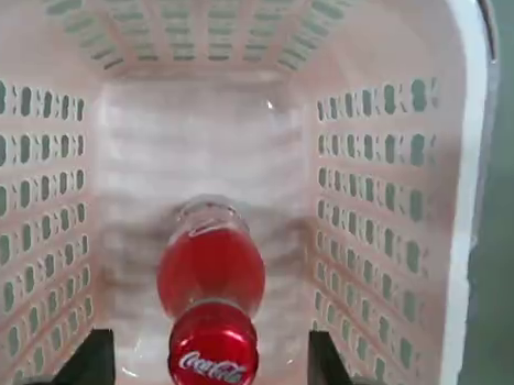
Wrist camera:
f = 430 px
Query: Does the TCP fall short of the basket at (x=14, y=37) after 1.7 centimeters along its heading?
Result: Yes.
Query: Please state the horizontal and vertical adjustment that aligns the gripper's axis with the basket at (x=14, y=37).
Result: 8.1 centimeters left; 11.6 centimeters up.
